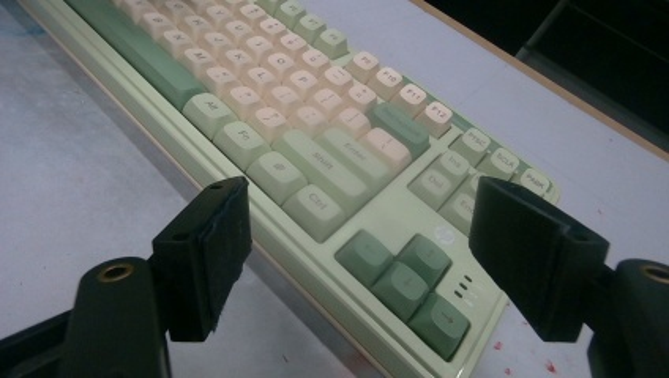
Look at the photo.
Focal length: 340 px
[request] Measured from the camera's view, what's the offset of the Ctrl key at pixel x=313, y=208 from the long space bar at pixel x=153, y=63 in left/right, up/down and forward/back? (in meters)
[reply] 0.081 metres right; 0.071 metres down; 0.028 metres back
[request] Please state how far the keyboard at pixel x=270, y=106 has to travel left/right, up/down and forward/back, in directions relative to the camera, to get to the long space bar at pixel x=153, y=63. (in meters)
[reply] 0.057 metres left; 0.019 metres up; 0.010 metres back
